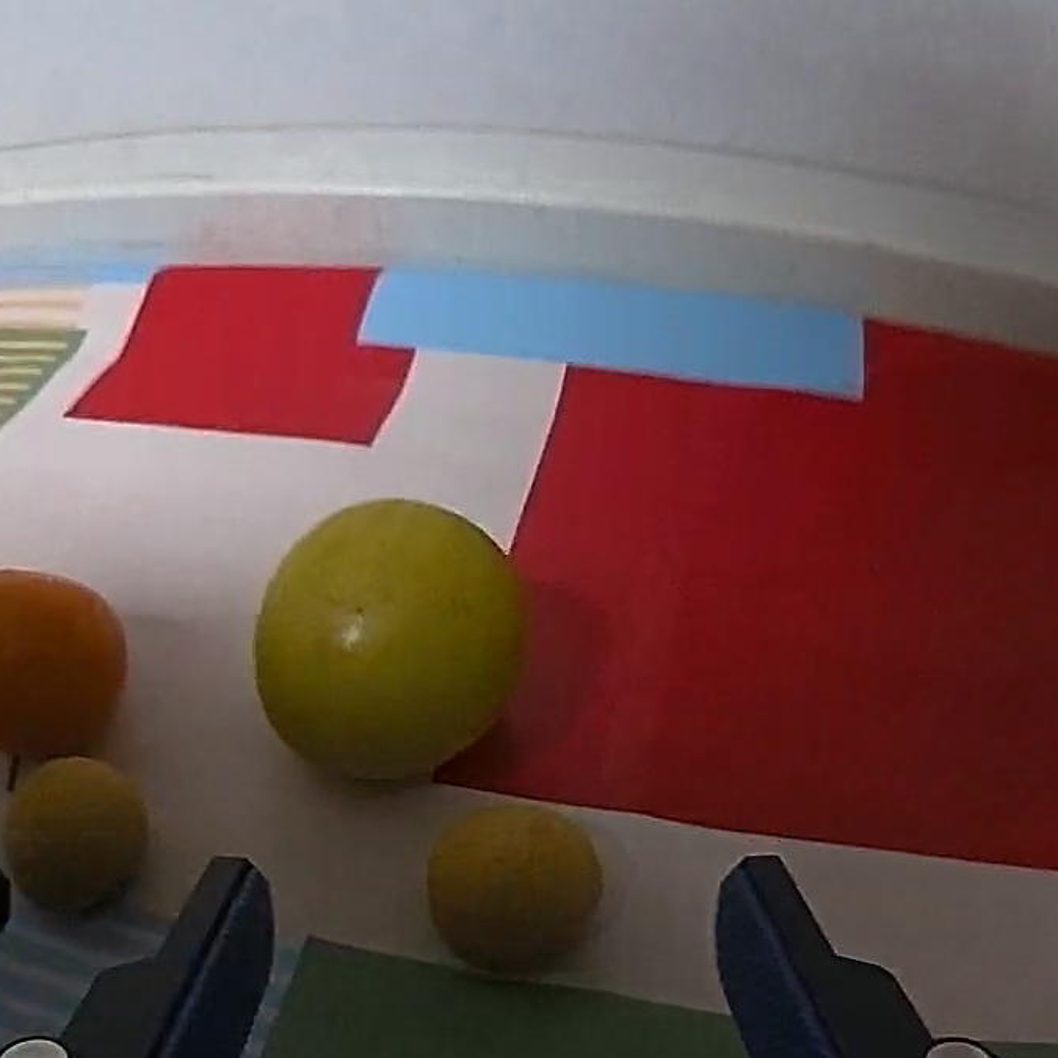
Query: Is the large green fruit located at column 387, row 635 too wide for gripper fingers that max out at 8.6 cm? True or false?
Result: false
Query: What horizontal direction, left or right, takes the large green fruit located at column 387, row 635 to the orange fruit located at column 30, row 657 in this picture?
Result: left
